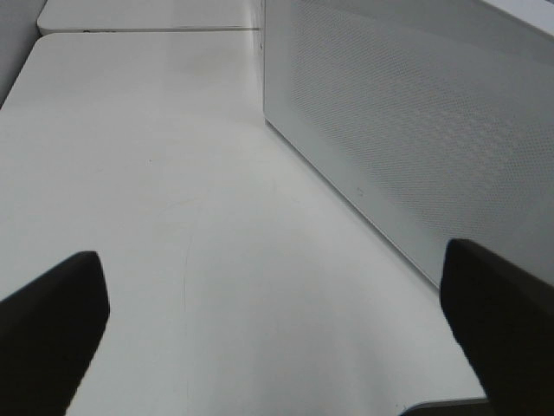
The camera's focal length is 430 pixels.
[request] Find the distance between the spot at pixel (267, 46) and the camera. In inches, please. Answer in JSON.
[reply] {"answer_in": 18.4}
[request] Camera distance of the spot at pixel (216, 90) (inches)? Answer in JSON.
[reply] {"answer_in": 23.3}
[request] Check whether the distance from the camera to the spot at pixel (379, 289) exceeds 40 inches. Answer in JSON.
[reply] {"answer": false}
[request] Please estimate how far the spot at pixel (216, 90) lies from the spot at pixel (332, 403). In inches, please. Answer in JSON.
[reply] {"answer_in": 16.4}
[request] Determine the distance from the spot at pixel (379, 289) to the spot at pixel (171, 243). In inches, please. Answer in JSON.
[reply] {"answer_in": 8.1}
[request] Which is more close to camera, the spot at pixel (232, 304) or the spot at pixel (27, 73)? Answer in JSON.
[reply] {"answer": "spot at pixel (232, 304)"}
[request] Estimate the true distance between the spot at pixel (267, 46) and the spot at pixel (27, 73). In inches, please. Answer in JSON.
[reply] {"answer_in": 14.5}
